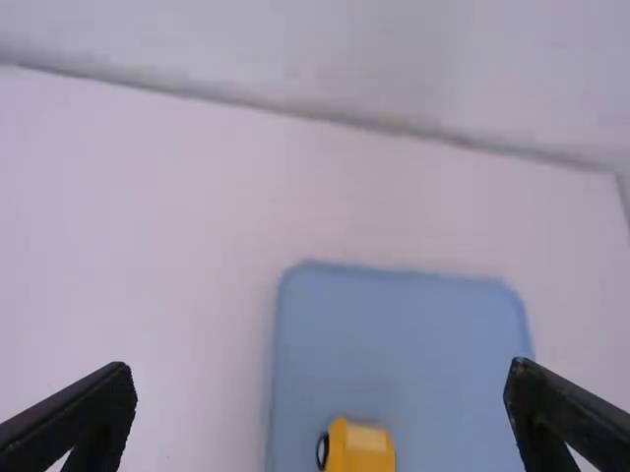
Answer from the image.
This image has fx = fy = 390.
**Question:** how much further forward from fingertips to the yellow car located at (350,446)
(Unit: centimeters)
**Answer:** 12.6 cm.

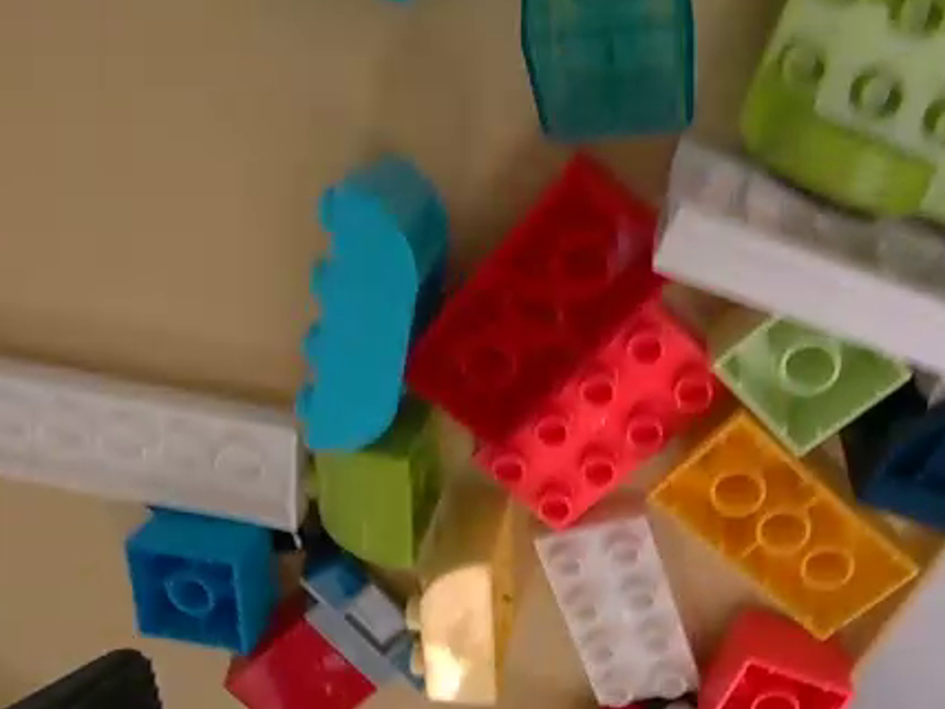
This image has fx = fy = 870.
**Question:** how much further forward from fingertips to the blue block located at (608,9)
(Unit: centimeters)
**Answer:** 11.2 cm.

